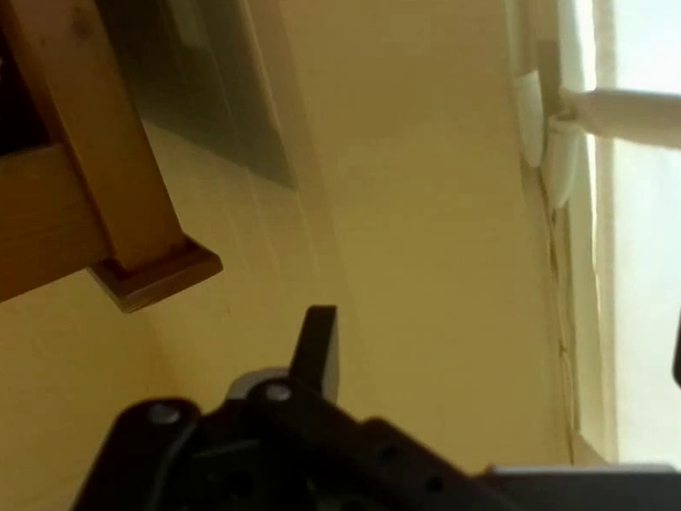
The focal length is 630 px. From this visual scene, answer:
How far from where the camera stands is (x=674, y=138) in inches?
6.80

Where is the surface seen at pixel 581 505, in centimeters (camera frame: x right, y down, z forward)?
(3.4, 3.5, 8.7)

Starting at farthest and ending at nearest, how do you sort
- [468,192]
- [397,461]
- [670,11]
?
[468,192] > [670,11] > [397,461]

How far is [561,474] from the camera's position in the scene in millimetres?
93

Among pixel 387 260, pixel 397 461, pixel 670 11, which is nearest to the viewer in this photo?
pixel 397 461

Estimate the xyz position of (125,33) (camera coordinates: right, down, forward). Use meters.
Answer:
(-0.207, -0.216, 0.628)

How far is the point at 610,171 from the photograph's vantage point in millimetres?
200

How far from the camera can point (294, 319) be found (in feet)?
1.862

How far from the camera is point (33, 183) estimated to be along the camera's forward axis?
36.1cm

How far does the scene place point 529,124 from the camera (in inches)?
7.98

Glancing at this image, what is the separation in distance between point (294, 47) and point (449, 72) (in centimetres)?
10.8

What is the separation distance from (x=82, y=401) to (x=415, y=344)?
4.204 ft

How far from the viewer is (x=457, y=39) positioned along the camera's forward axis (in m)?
0.218

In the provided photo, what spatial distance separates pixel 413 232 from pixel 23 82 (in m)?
0.244

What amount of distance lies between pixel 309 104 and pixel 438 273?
0.357 ft

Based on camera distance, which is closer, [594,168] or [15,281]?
[594,168]

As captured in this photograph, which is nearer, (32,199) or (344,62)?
(344,62)

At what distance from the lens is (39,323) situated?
1358 mm

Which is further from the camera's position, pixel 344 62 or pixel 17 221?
pixel 17 221

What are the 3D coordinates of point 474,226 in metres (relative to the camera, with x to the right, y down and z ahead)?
(0.055, -0.012, 0.254)

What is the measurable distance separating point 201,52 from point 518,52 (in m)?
0.333

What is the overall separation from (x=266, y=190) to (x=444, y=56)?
0.913ft

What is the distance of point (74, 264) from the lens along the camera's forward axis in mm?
377
